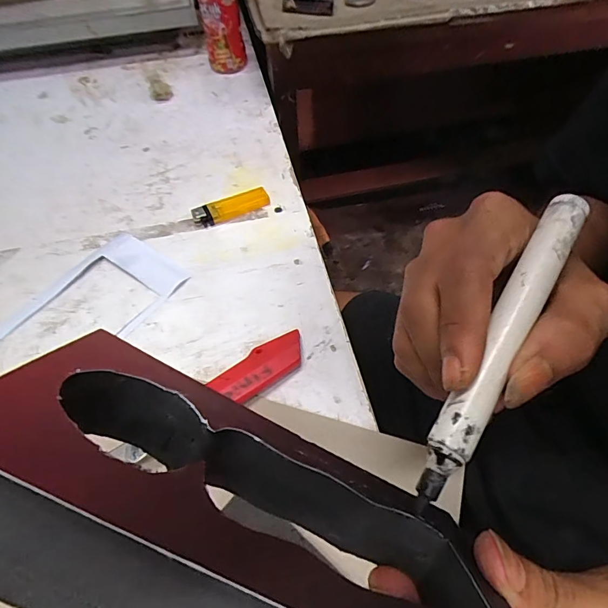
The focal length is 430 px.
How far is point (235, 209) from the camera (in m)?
0.452
